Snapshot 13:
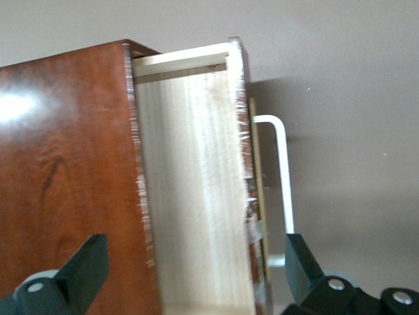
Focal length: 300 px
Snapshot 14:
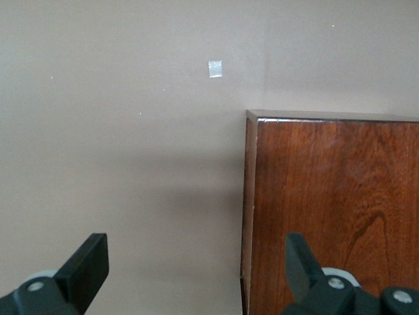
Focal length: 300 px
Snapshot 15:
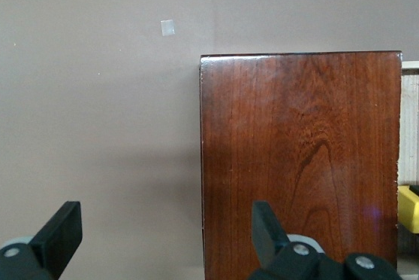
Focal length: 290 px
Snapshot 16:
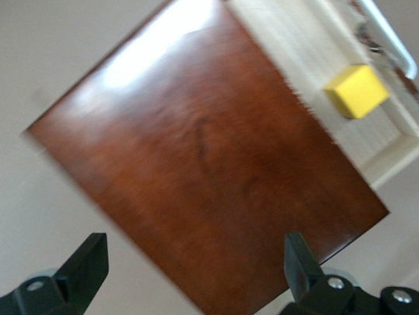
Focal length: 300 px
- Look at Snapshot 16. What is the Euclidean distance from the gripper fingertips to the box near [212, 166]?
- about 17.4 centimeters
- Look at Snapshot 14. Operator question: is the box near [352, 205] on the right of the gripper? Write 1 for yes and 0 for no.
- 1
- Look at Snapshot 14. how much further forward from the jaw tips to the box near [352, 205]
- about 20.5 centimeters
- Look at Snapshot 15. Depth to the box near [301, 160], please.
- about 37.8 centimeters
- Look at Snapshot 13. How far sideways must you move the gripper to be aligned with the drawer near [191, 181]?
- left 1.6 centimeters
